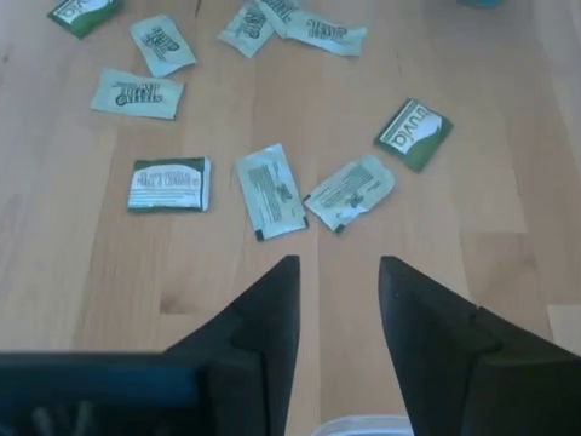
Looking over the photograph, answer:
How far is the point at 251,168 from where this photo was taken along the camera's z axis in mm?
270

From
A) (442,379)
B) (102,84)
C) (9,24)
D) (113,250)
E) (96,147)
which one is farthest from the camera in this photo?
(9,24)

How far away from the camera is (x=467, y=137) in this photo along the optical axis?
0.285m

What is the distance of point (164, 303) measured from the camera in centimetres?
23.6

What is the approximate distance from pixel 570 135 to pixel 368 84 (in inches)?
6.19

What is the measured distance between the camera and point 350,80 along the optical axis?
302 millimetres

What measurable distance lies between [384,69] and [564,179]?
0.509 ft

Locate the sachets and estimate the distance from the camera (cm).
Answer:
(271, 191), 26.3 cm

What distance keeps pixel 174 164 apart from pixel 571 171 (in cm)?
28.2

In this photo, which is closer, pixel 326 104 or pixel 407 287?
pixel 407 287

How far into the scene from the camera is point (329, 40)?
0.316 meters

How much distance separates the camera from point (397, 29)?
324 mm

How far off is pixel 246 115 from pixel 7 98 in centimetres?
17.5

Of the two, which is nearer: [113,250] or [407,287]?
[407,287]

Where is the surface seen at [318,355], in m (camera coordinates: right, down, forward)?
(0.017, 0.079, 0.226)

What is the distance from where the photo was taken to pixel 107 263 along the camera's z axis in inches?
9.63

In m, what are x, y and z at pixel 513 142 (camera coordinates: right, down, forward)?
(0.165, -0.056, 0.284)

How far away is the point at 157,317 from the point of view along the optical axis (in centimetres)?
23.3
